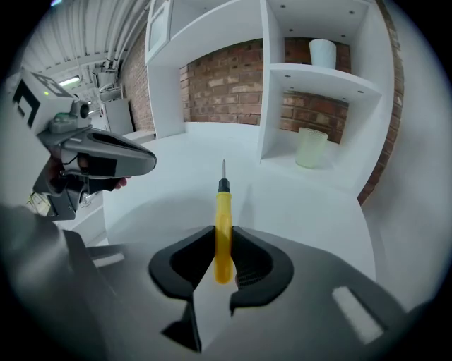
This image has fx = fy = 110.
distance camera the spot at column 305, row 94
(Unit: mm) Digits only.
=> 331
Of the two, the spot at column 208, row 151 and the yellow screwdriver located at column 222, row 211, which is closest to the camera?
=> yellow screwdriver located at column 222, row 211
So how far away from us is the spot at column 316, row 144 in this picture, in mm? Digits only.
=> 211
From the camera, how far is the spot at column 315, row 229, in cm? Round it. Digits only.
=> 12
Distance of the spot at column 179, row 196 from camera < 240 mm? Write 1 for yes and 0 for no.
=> 1
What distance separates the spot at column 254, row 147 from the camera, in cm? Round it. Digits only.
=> 43
